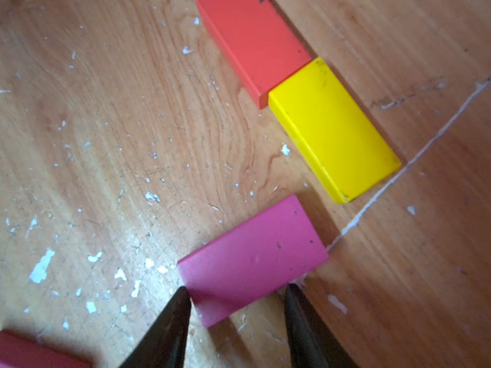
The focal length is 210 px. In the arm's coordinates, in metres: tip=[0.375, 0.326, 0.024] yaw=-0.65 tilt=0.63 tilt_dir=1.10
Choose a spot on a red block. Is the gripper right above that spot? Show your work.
Red block: at (252, 44)
Spot straight below the gripper: (239, 298)
Offset right in the picture ≈ 0.007 m
Offset up in the picture ≈ 0.116 m
Picture right, in the arm's axes = (cos(yaw), sin(yaw)) = (cos(-0.65), sin(-0.65)) = (0.796, -0.605)
Picture up, in the arm's axes = (-sin(yaw), cos(yaw)) = (0.605, 0.796)
Move = offset right × picture right + offset up × picture up = 0.007 × (0.796, -0.605) + 0.116 × (0.605, 0.796) = (0.076, 0.088) m
Goal = tip + move = (0.375, 0.326) + (0.076, 0.088) = (0.451, 0.414) m
Length of the move = √(0.076² + 0.088²) = 0.116 m
Lined up (within 0.02 m)? 0.116 ≥ 0.02, so no
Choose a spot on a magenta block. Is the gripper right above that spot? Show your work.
Magenta block: at (252, 258)
Spot straight below the gripper: (239, 298)
Offset right in the picture ≈ 0.007 m
Offset up in the picture ≈ 0.019 m
Picture right, in the arm's axes = (cos(yaw), sin(yaw)) = (cos(-0.65), sin(-0.65)) = (0.796, -0.605)
Picture up, in the arm's axes = (-sin(yaw), cos(yaw)) = (0.605, 0.796)
Move = offset right × picture right + offset up × picture up = 0.007 × (0.796, -0.605) + 0.019 × (0.605, 0.796) = (0.017, 0.011) m
Goal = tip + move = (0.375, 0.326) + (0.017, 0.011) = (0.392, 0.337) m
Length of the move = √(0.017² + 0.011²) = 0.02025 m
Lined up (within 0.02 m)? 0.02025 ≥ 0.02, so no
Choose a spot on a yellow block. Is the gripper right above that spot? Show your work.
Yellow block: at (329, 128)
Spot straight below the gripper: (239, 298)
Offset right in the picture ≈ 0.041 m
Offset up in the picture ≈ 0.073 m
Picture right, in the arm's axes = (cos(yaw), sin(yaw)) = (cos(-0.65), sin(-0.65)) = (0.796, -0.605)
Picture up, in the arm's axes = (-sin(yaw), cos(yaw)) = (0.605, 0.796)
Move = offset right × picture right + offset up × picture up = 0.041 × (0.796, -0.605) + 0.073 × (0.605, 0.796) = (0.077, 0.033) m
Goal = tip + move = (0.375, 0.326) + (0.077, 0.033) = (0.452, 0.359) m
Length of the move = √(0.077² + 0.033²) = 0.084 m
Lined up (within 0.02 m)? 0.084 ≥ 0.02, so no
